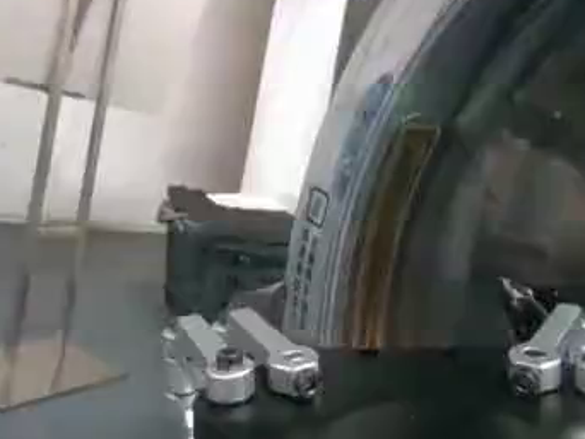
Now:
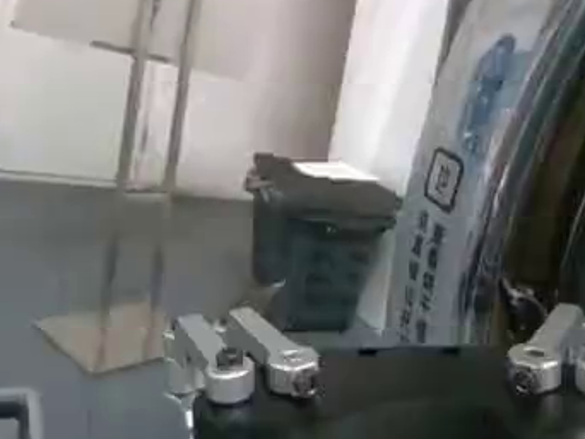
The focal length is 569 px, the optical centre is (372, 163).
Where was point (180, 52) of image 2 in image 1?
[96, 89]
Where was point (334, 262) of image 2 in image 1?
[245, 288]
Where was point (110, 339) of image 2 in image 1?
[18, 373]
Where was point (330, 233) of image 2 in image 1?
[243, 261]
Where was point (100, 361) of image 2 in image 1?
[8, 396]
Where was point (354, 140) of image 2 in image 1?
[266, 173]
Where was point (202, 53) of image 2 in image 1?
[118, 91]
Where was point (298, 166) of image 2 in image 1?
[211, 198]
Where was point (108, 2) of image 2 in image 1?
[24, 41]
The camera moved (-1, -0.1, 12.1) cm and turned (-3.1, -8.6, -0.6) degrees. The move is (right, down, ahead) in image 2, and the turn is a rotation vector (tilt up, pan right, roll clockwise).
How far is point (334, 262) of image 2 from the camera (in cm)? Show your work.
Match in image 1: (245, 288)
Lens distortion: small
Without the rotation = (245, 288) rotated by (3.1, 8.6, 0.6) degrees = (332, 253)
Disparity in y = 253 - 262 = -9 px, too small to triangulate
Depth ≈ 157.4 cm
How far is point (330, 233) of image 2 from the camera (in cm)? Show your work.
Match in image 1: (243, 261)
Lens distortion: small
Without the rotation = (243, 261) rotated by (3.1, 8.6, 0.6) degrees = (330, 227)
Disparity in y = 227 - 233 = -6 px, too small to triangulate
Depth ≈ 154.6 cm
